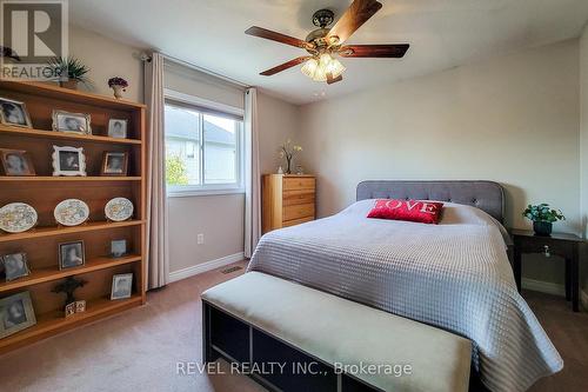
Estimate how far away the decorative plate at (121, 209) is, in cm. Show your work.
Opposite edges: (104, 209), (134, 209)
True size ~ 26.9 cm
Size in pixels = 134 - 104 = 30 px
Focal length ~ 260 px
Depth = focal length * true size / size in pixels = 260 * 26.9 / 30 = 233.1 cm
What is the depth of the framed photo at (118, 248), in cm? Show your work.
Opposite edges: (118, 239), (118, 257)
True size ~ 15.8 cm
Size in pixels = 257 - 239 = 18 px
Depth = focal length * true size / size in pixels = 260 * 15.8 / 18 = 228.2 cm
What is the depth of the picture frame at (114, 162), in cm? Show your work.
Opposite edges: (102, 163), (127, 163)
True size ~ 22.5 cm
Size in pixels = 127 - 102 = 25 px
Depth = focal length * true size / size in pixels = 260 * 22.5 / 25 = 234.0 cm
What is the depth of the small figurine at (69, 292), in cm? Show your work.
Opposite edges: (64, 301), (87, 281)
True size ~ 24.1 cm
Size in pixels = sqrt((87 - 64)**2 + (301 - 281)**2) = 30 px
Depth = focal length * true size / size in pixels = 260 * 24.1 / 30 = 208.9 cm
